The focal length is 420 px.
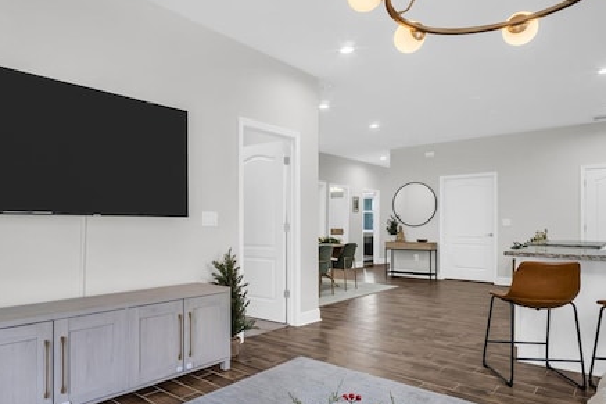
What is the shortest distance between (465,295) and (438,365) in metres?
3.92

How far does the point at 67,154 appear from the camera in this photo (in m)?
2.68

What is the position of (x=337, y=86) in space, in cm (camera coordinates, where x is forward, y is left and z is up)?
(561, -41, 144)

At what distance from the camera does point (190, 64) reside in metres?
3.72

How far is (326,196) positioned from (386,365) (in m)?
7.21

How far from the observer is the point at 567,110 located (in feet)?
23.2

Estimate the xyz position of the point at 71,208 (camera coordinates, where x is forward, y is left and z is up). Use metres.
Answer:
(2.66, 1.55, -0.05)

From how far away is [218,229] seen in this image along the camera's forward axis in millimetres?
3882

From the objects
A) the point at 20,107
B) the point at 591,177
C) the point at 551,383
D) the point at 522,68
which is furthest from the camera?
the point at 591,177

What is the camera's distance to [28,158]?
2.47 metres

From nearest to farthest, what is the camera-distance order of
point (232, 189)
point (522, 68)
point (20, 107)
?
point (20, 107), point (232, 189), point (522, 68)

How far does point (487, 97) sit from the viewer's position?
20.8 ft

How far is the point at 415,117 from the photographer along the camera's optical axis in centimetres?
726

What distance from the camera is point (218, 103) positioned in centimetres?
396

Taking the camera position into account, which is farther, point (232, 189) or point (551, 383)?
point (232, 189)

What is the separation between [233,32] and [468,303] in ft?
16.3

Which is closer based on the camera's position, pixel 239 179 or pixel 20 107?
pixel 20 107

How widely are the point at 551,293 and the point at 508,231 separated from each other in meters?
5.73

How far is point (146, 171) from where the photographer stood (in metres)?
3.18

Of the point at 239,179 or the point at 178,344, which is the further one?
the point at 239,179

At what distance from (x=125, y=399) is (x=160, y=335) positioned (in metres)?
0.48

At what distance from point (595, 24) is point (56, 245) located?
15.9 feet

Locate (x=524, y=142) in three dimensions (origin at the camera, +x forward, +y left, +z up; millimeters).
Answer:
(8498, -4076, 1065)
